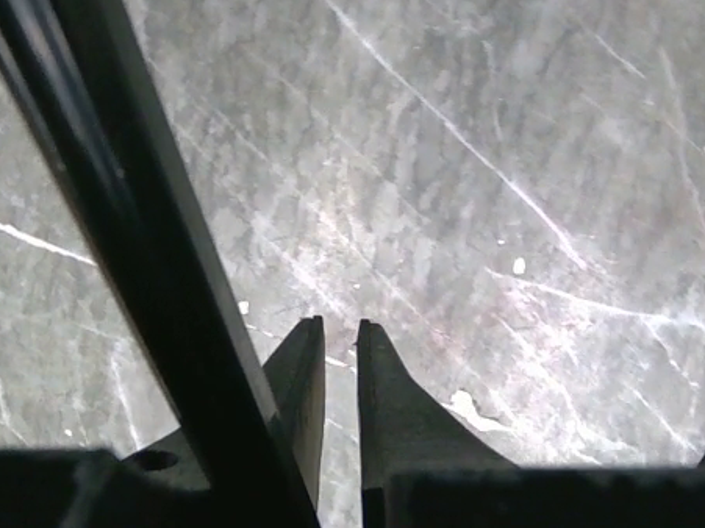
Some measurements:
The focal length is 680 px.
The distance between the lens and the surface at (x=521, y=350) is 34.7 centimetres.
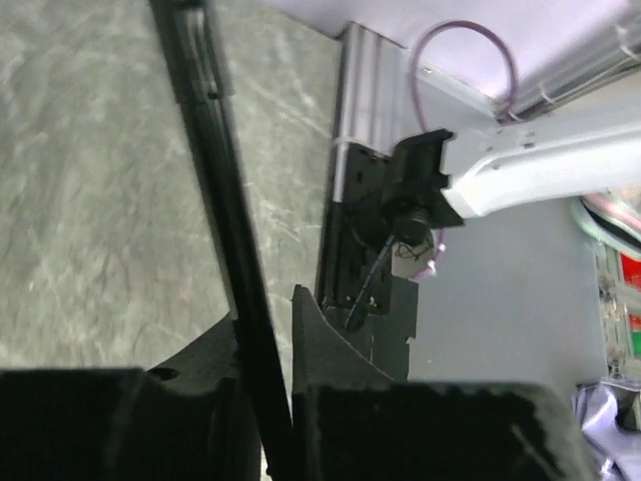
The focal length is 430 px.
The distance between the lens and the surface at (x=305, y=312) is 11.3 centimetres.
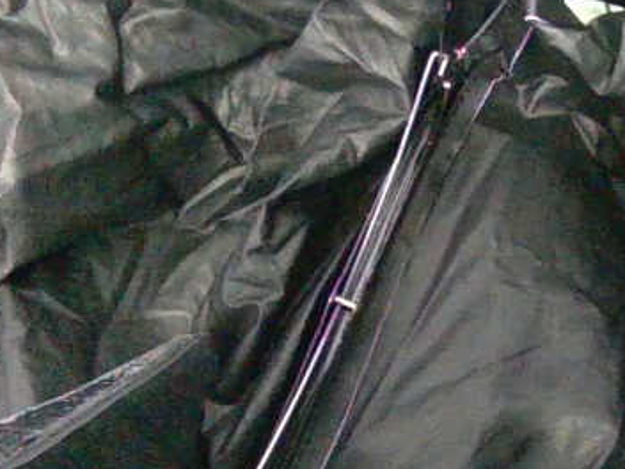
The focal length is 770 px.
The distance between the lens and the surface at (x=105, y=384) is 12.2 centimetres.
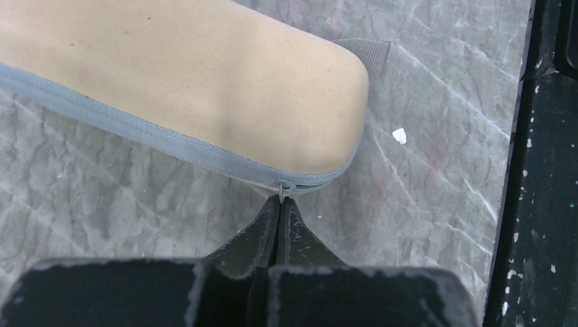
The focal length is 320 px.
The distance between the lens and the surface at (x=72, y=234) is 15.9 centimetres.
